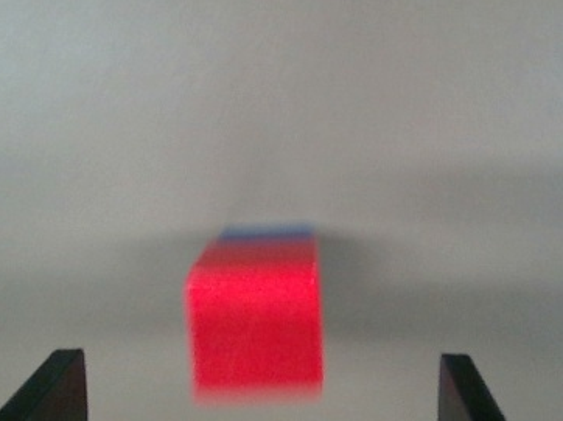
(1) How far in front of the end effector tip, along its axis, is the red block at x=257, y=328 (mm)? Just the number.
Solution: 63
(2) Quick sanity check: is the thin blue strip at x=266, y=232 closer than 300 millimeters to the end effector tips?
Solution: Yep
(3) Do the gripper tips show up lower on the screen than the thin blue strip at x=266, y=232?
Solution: Yep
